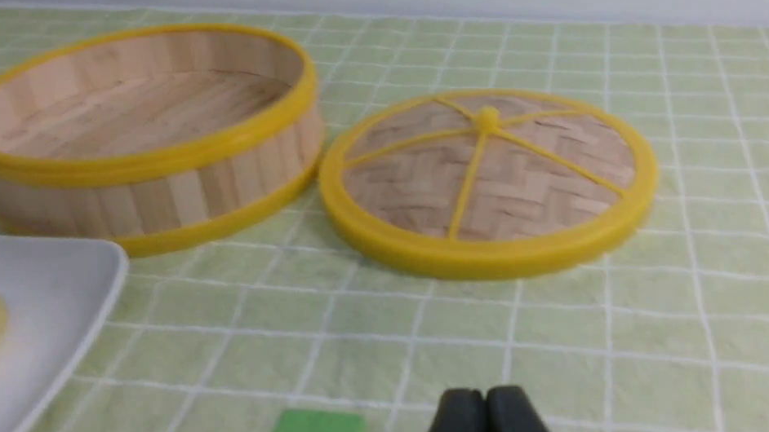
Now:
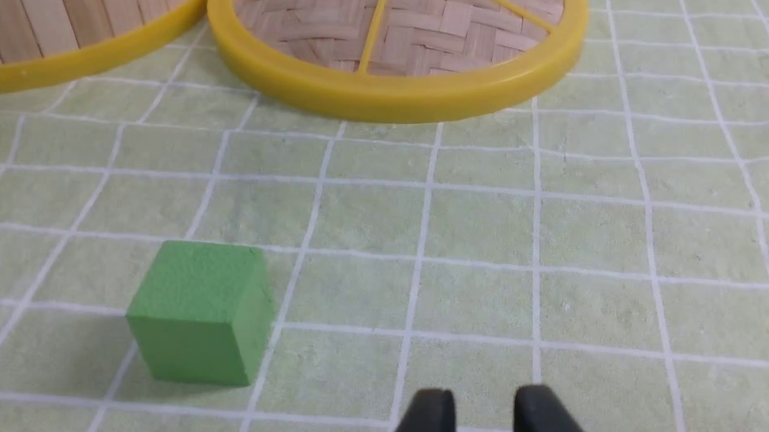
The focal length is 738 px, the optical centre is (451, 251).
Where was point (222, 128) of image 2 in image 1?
[328, 289]
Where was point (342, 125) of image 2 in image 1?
[432, 284]
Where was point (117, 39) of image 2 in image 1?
[242, 209]
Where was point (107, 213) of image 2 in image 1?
[230, 370]
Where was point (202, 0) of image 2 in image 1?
[314, 170]
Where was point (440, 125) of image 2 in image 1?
[519, 283]
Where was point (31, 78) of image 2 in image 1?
[169, 246]
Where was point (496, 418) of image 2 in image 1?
out of view
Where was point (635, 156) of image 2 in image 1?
[702, 314]
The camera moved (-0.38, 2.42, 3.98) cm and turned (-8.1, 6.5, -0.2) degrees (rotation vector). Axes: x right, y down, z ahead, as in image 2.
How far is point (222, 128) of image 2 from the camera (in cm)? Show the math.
In image 1: (328, 289)
Lens distortion: small
Corrected for the turn = (328, 289) rotated by (8.1, -6.5, 0.2) degrees = (239, 183)
Parallax in y = 183 - 128 = 55 px
Pixels from centre = 183 - 251 = -68 px
Depth = (focal length * move down - pixels from centre * move ahead) / parallax = (738 * 2.42 - (-68) * 3.98) / 55 = (1785.96 - (-270.64)) / 55 = 2056.6 / 55 = 37.4 cm
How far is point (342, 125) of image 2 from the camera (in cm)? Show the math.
In image 1: (432, 284)
Lens distortion: small
Corrected for the turn = (432, 284) rotated by (8.1, -6.5, 0.2) degrees = (347, 179)
Parallax in y = 179 - 125 = 54 px
Pixels from centre = 179 - 251 = -72 px
Depth = (focal length * move down - pixels from centre * move ahead) / parallax = (738 * 2.42 - (-72) * 3.98) / 54 = (1785.96 - (-286.56)) / 54 = 2072.52 / 54 = 38.4 cm
